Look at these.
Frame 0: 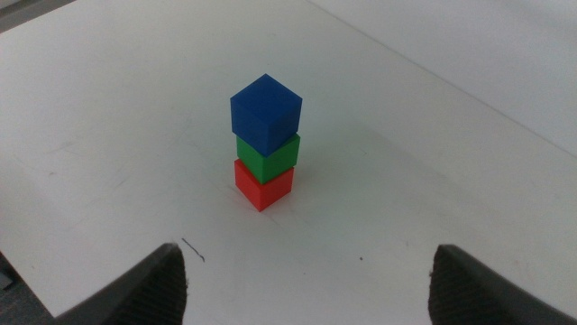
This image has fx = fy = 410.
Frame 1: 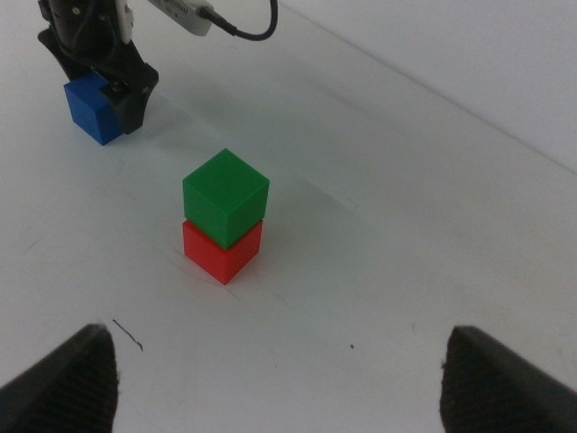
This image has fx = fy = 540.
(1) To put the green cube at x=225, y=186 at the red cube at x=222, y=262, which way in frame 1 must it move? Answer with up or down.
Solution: down
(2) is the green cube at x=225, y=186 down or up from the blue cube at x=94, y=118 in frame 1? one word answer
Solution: down
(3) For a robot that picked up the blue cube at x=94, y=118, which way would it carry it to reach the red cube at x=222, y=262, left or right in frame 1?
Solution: right
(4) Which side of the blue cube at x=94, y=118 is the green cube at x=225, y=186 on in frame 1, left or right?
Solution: right
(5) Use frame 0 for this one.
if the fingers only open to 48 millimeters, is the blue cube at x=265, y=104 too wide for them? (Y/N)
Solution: Y
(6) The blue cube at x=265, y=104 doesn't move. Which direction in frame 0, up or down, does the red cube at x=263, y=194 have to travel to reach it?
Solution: up
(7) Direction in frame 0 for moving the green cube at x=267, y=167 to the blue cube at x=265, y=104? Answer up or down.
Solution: up
